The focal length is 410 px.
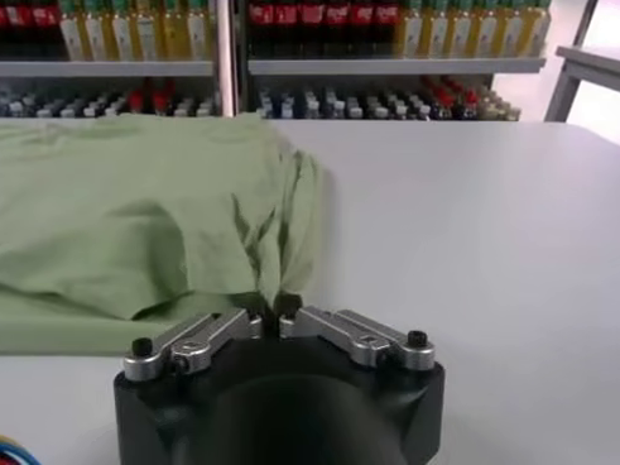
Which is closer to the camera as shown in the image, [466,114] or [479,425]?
[479,425]

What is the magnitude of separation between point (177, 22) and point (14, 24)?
0.461 m

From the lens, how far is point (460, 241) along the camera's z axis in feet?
0.926

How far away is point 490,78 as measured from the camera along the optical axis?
1571 millimetres

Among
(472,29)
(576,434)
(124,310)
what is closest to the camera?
(576,434)

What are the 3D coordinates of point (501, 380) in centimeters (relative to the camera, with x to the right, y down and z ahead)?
(8.5, 6.6, 18.9)

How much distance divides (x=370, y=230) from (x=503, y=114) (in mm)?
1217

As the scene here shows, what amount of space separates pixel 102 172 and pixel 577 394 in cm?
35.6

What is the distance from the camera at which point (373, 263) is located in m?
0.262

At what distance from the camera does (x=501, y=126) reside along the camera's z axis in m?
0.490

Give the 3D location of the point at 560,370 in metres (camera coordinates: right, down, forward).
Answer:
(0.114, 0.063, 0.195)

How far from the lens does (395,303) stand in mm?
230

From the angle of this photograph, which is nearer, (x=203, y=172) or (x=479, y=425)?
(x=479, y=425)

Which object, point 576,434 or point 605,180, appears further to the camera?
point 605,180

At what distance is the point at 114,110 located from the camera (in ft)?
4.133

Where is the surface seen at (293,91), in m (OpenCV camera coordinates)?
(-0.061, -0.506, 1.487)

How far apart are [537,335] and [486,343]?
0.090ft

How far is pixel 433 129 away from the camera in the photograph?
47.7 cm

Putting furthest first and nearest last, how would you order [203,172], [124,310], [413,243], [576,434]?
[203,172]
[413,243]
[124,310]
[576,434]

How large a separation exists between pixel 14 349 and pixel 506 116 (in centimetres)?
141.8

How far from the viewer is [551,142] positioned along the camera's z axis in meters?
0.451

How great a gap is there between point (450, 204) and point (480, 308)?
0.119 metres

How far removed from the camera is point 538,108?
175.6cm
